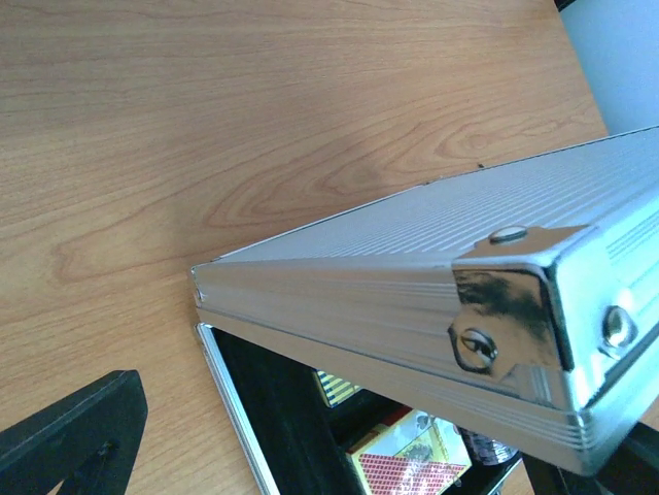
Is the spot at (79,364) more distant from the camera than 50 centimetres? no
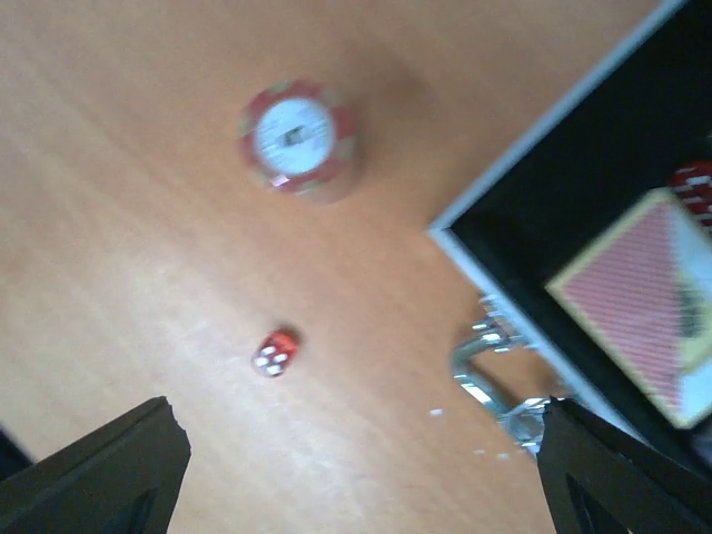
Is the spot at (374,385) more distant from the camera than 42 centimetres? no
